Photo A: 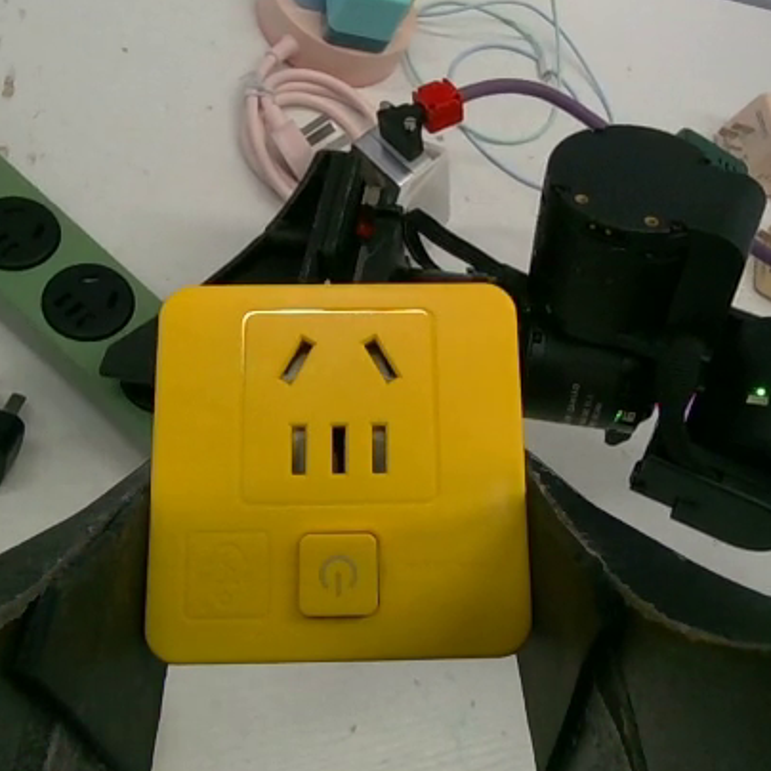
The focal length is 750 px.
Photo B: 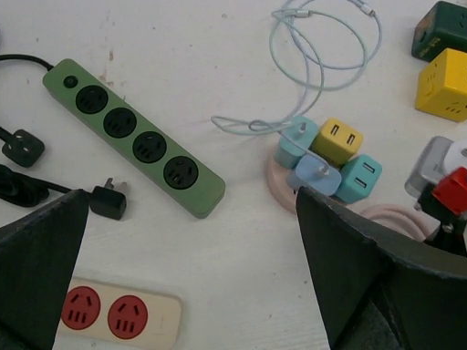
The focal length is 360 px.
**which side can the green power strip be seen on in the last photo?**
Left.

